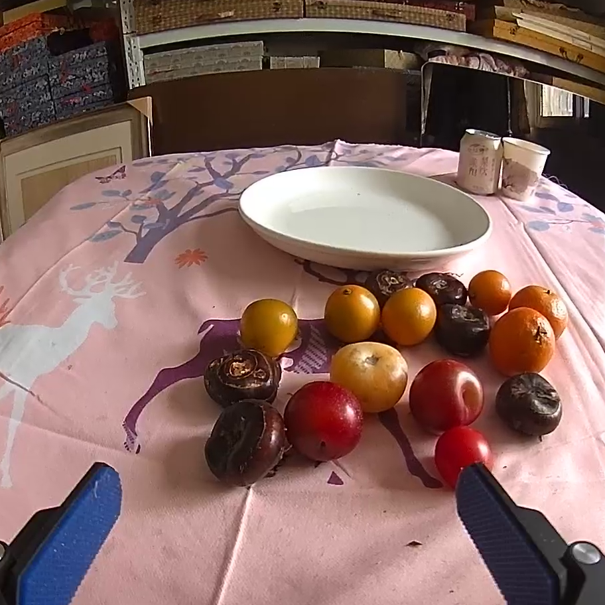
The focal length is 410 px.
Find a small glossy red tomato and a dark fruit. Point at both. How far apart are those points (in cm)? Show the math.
Small glossy red tomato: at (460, 448), depth ≈ 17.7 cm
Dark fruit: at (246, 445), depth ≈ 17.7 cm
Difference across the image ≈ 10.0 cm
Depth difference = 17.7 - 17.7 = 0.0 cm
Straight-line distance = sqrt(difference across the image^2 + depth difference^2) = sqrt(10.0^2 + 0.0^2) = 10.0 cm
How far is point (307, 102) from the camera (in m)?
1.10
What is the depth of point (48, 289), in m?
0.34
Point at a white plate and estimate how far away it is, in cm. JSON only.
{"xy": [360, 217], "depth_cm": 41.7}
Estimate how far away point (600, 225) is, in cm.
41.6
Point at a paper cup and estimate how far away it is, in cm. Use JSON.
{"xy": [523, 158], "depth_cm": 45.3}
